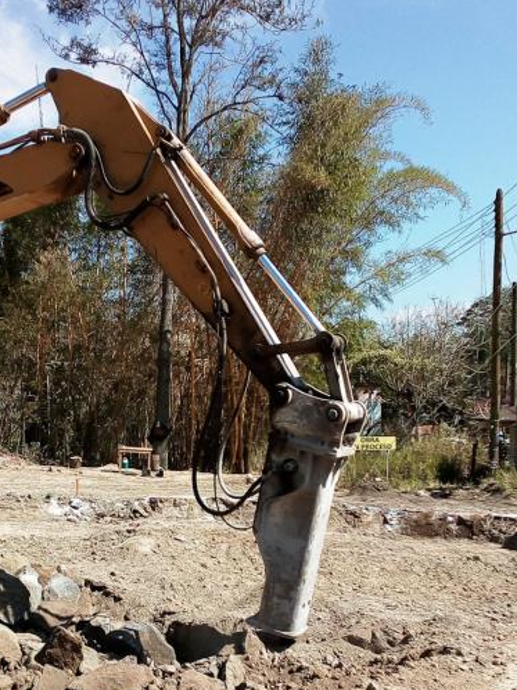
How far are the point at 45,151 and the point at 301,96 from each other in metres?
11.8

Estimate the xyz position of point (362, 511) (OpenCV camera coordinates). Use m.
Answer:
(1.27, 2.03, 10.46)

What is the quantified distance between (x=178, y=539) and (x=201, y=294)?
15.6 ft

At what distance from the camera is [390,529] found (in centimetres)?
1015

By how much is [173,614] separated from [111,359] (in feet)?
37.9

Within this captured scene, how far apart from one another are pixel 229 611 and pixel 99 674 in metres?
2.28

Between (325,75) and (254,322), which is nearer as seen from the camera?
(254,322)

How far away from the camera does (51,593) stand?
18.0 ft

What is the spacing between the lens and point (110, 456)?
17.2 m

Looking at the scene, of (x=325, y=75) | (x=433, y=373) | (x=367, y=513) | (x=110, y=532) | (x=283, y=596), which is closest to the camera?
(x=283, y=596)

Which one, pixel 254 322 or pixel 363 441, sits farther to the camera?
pixel 363 441

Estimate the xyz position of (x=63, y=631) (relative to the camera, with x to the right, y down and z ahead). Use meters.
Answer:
(-0.98, 1.43, 4.24)

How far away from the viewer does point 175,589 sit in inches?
259

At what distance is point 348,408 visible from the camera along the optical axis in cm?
364

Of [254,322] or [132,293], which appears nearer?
[254,322]

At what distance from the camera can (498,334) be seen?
55.8 ft

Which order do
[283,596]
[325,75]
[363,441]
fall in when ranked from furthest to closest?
[325,75] → [363,441] → [283,596]

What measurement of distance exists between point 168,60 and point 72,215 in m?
3.43

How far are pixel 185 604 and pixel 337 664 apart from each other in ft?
6.25

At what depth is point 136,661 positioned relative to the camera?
14.3 feet

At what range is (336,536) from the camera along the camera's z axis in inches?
365

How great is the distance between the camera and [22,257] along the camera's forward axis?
17.2 meters

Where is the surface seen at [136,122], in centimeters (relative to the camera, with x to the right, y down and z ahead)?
(-63, -115, 460)
